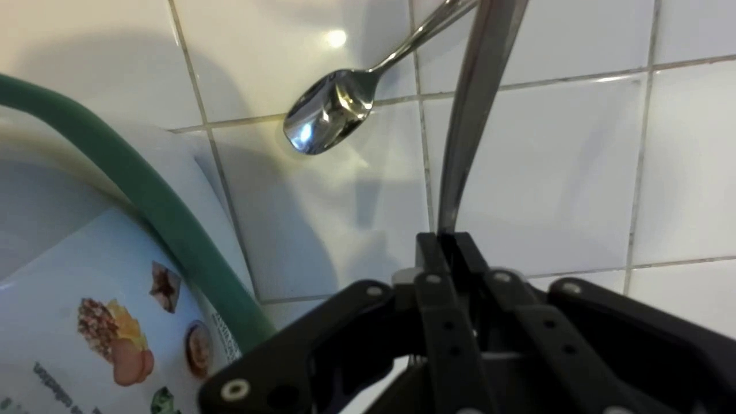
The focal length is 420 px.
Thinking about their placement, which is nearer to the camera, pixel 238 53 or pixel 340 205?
pixel 238 53

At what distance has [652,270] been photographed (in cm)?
24.9

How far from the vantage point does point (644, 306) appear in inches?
4.45

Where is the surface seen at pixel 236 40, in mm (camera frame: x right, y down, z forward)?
(-66, -83, 207)

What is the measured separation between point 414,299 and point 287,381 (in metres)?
0.046

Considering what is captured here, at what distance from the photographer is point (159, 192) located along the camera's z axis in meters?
0.140

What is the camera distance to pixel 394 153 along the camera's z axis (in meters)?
0.226

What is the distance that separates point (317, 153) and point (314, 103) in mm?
25

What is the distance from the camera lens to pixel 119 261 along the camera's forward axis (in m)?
0.137

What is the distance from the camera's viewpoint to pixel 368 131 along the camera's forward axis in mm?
222

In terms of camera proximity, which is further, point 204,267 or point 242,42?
point 242,42

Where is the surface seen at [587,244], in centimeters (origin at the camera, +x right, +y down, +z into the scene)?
(12.5, 2.0, 24.3)

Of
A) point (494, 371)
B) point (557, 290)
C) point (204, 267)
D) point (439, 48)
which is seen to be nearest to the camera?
point (494, 371)

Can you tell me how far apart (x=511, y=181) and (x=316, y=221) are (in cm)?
11.1

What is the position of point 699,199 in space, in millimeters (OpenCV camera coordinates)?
(179, -6, 231)

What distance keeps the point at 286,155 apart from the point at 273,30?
6.2 centimetres

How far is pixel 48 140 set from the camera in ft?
0.463

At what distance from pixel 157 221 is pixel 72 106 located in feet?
0.144

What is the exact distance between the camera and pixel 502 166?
227 millimetres

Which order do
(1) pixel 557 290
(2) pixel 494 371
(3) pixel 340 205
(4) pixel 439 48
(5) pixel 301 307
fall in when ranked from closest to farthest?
(2) pixel 494 371, (1) pixel 557 290, (4) pixel 439 48, (3) pixel 340 205, (5) pixel 301 307

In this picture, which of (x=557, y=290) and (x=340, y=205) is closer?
(x=557, y=290)

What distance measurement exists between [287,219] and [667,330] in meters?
0.188

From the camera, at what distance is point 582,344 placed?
0.298 feet
